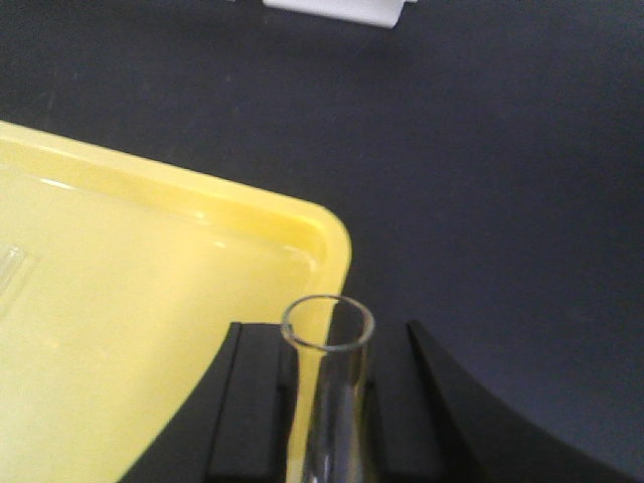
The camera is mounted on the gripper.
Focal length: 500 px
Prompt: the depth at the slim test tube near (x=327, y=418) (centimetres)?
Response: 9.5

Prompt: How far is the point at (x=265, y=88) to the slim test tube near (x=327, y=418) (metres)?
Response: 0.377

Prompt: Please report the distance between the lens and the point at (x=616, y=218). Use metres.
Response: 0.351

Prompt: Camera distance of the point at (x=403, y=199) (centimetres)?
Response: 36.6

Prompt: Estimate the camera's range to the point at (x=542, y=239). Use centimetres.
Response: 34.5

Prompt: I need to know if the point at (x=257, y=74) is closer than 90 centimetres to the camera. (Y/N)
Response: Y.

